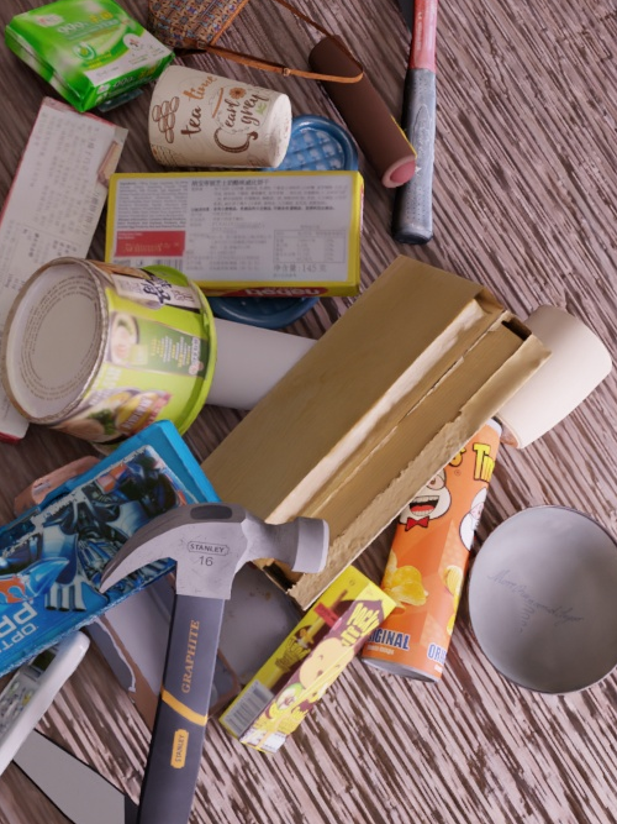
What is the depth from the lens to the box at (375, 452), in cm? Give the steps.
Opposite edges: (503, 308), (258, 564)
Real size across the line of sight: about 25.8 cm
Size in the image = sqrt((503 - 258)^2 + (564 - 308)^2) = 354 px
Focal length: about 1130 px
Depth = focal length * real size / size in the image = 1130 * 25.8 / 354 = 82.4 cm
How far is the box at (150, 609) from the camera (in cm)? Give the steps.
Opposite edges: (28, 485), (243, 687)
Real size across the line of sight: about 22.3 cm
Size in the image = sqrt((243 - 28)^2 + (687 - 485)^2) = 295 px
Depth = focal length * real size / size in the image = 1130 * 22.3 / 295 = 85.4 cm
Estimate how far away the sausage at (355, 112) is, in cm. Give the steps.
Opposite edges: (319, 40), (406, 183)
Real size across the line of sight: about 14.5 cm
Size in the image = sqrt((406 - 319)^2 + (183 - 40)^2) = 167 px
Depth = focal length * real size / size in the image = 1130 * 14.5 / 167 = 98.1 cm
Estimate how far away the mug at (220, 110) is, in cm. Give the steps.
Opposite edges: (148, 116), (293, 116)
Real size across the line of sight: about 12.0 cm
Size in the image = 293 - 148 = 145 px
Depth = focal length * real size / size in the image = 1130 * 12.0 / 145 = 93.5 cm
